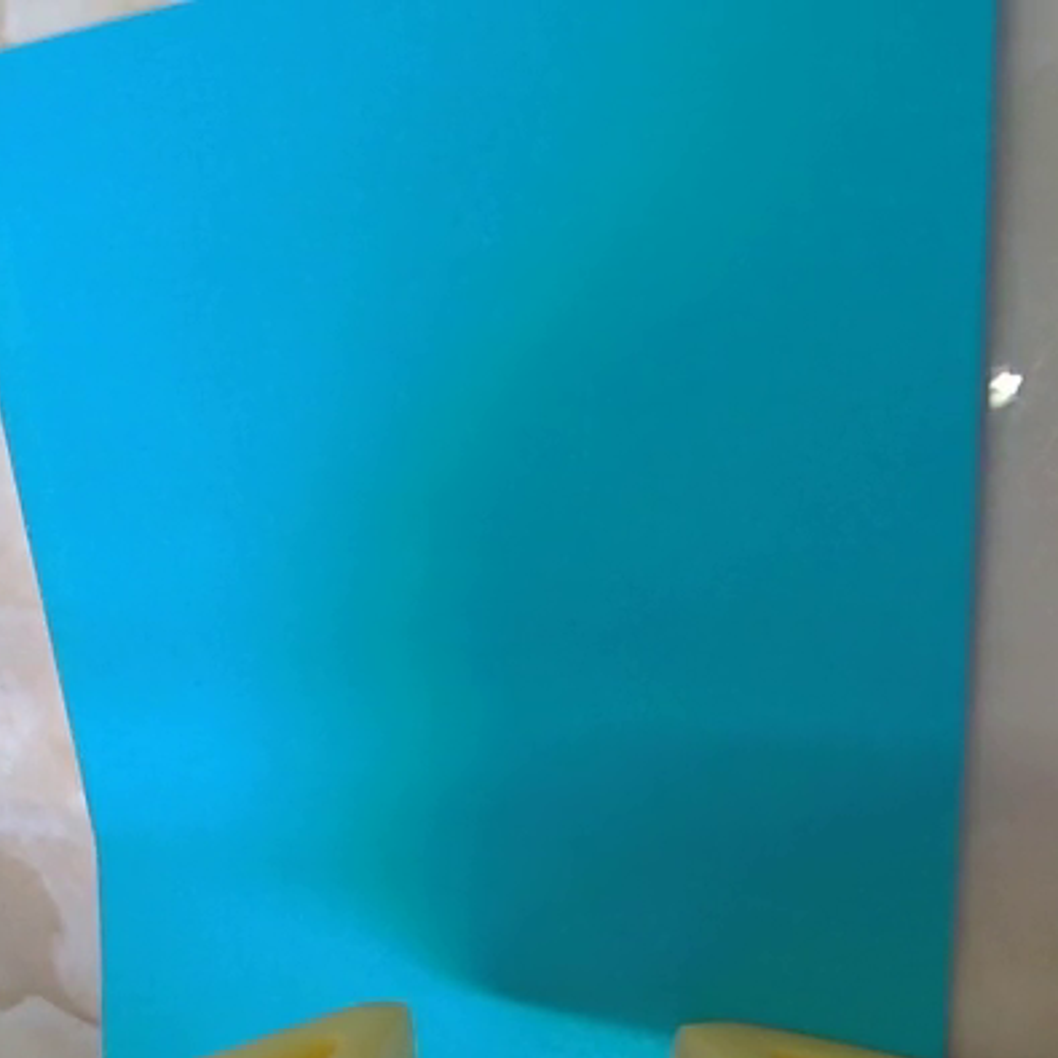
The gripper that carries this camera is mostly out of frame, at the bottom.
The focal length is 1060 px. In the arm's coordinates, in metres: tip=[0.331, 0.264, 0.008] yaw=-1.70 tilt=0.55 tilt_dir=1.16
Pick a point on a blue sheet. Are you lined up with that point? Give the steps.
Blue sheet: at (488, 368)
Going straight down, the gripper lands at: (577, 1038)
Error right in the image ≈ -0.007 m
Error up in the image ≈ 0.059 m
Image right, in the arm's axes = (cos(yaw), sin(yaw)) = (cos(-1.70), sin(-1.70)) = (-0.129, -0.992)
Image up, in the arm's axes = (-sin(yaw), cos(yaw)) = (0.992, -0.129)
Move = error right × image right + error up × image up = -0.007 × (-0.129, -0.992) + 0.059 × (0.992, -0.129) = (0.059, -0.001) m
Goal = tip + move = (0.331, 0.264) + (0.059, -0.001) = (0.390, 0.263) m
Length of the move = √(0.059² + (-0.001)²) = 0.059 m
Lined up (within 0.02 m)? 0.059 ≥ 0.02, so no
